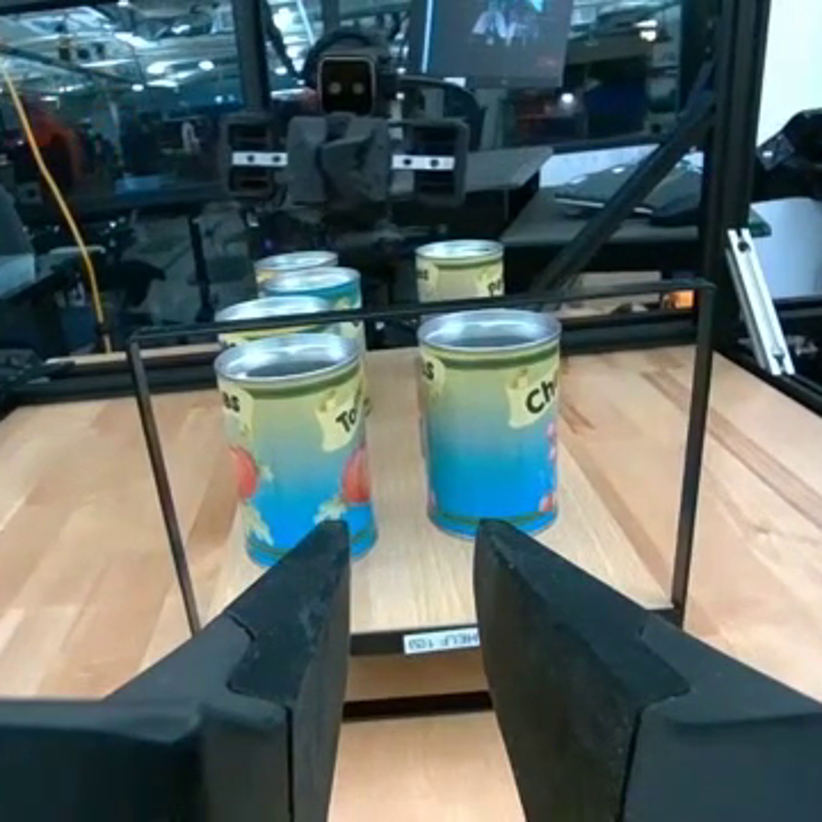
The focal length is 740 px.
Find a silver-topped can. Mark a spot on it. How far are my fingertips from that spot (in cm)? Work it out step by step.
Where the fingertips would meet: pixel (408, 548), depth ≈ 11.0 cm
Silver-topped can: pixel (457, 263), depth ≈ 53.6 cm
Forward = object depth - fingertip depth = 53.6 - 11.0 = 42.6 cm
Right of the fingertips ≈ 7.5 cm
Down from the fingertips ≈ -13.2 cm
Straight-line distance = sqrt(forward^2 + right^2 + down^2) = sqrt(42.6^2 + 7.5^2 + (-13.2)^2) = 45.2 cm
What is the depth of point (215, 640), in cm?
6.9
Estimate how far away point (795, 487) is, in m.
0.466
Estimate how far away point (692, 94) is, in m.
0.664
